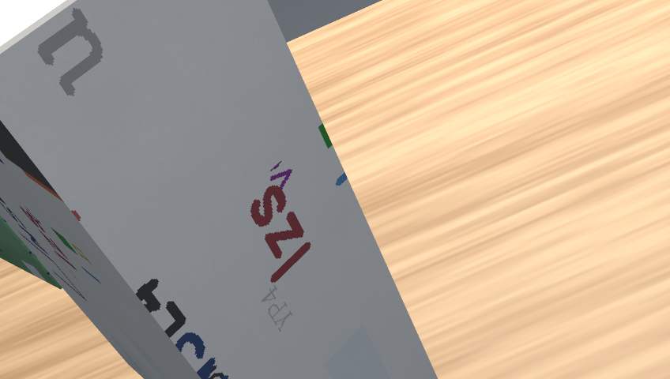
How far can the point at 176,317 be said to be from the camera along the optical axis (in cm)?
18.5

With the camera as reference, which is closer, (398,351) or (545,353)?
(398,351)

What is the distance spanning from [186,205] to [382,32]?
1.110 feet

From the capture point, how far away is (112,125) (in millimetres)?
160

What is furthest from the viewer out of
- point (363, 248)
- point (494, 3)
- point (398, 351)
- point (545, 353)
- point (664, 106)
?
point (494, 3)

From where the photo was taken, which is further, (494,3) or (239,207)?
(494,3)

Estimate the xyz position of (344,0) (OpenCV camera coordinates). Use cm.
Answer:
(2.4, -50.7, 217.4)

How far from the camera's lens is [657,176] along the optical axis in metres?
0.337

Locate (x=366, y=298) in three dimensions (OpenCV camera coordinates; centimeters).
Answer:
(0.9, 3.1, 22.9)

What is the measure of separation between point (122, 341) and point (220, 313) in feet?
0.383

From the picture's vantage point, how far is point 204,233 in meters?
0.183

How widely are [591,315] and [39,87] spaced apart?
22.2 cm

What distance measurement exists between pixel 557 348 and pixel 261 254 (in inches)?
5.70

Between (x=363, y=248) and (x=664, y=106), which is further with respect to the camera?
(x=664, y=106)

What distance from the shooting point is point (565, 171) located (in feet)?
1.172

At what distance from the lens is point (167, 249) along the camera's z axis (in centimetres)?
17.8

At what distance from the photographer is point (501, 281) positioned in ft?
1.067

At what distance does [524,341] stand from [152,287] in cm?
16.9

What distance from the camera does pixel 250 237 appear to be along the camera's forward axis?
0.193 m

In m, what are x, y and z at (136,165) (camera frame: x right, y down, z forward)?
(-0.041, -0.005, 0.166)

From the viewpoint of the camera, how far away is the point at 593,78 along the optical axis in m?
0.396

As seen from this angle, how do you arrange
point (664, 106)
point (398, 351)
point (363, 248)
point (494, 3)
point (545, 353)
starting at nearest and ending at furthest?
point (363, 248) < point (398, 351) < point (545, 353) < point (664, 106) < point (494, 3)

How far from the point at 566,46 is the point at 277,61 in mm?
278
